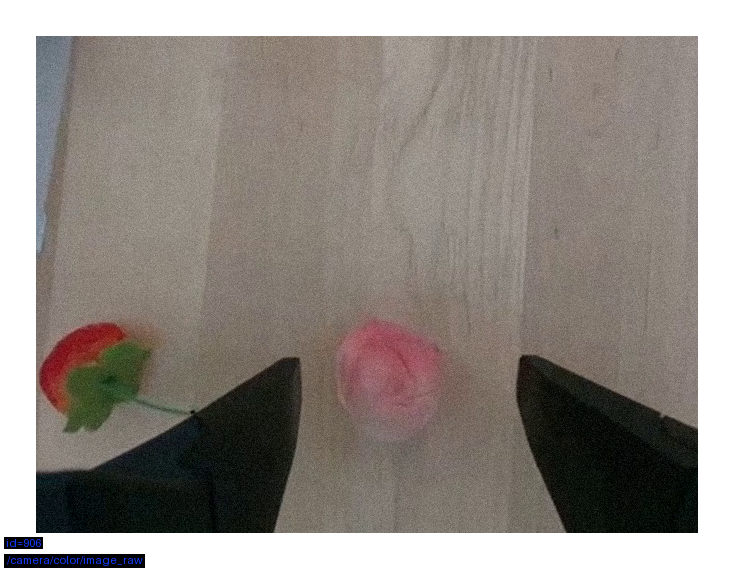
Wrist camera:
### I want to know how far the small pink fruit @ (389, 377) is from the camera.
11.3cm

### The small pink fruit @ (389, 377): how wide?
2.7cm

